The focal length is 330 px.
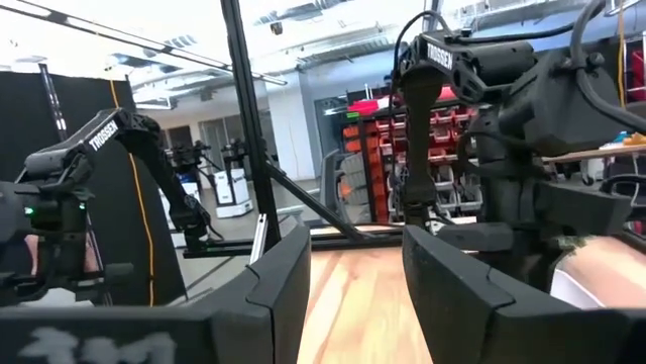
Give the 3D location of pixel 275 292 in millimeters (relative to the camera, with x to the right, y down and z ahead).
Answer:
(-9, 21, 63)

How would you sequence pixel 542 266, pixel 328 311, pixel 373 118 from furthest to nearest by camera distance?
pixel 373 118, pixel 328 311, pixel 542 266

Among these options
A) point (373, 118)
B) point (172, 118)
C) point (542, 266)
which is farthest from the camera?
point (172, 118)

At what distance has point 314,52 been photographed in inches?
187.66

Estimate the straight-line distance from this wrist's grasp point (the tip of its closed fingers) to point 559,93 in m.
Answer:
0.238

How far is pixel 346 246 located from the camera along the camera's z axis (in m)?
0.790

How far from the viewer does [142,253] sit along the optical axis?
7.478ft

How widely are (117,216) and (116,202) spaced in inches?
3.76

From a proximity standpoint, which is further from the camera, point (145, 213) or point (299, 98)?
point (299, 98)

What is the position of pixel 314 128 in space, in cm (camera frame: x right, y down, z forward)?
(-14.9, -84.7, 507.0)

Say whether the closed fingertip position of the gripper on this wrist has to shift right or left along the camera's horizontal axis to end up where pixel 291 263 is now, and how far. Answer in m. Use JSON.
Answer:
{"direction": "left", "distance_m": 0.018}

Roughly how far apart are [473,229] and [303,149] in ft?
16.002

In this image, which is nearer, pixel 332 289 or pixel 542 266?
pixel 542 266

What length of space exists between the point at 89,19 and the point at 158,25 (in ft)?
2.443

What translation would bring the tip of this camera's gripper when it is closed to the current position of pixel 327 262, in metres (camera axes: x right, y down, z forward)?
(-0.003, 0.157, 0.628)

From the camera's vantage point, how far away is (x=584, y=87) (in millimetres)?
244

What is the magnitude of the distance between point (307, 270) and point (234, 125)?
16.314 ft

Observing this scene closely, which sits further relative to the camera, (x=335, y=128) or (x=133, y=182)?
(x=335, y=128)

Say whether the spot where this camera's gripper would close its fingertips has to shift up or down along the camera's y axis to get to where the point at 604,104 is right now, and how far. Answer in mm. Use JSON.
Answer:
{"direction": "up", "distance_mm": 76}

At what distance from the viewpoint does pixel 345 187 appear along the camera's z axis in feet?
9.455

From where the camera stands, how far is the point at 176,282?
7.996ft

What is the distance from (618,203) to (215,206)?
170.10 inches

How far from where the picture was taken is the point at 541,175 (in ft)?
1.012

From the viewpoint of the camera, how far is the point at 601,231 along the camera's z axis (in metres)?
0.263

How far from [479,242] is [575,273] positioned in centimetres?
40.0

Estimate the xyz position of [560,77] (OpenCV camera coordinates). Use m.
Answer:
(0.184, -0.083, 0.252)

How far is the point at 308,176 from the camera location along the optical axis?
5.136 metres
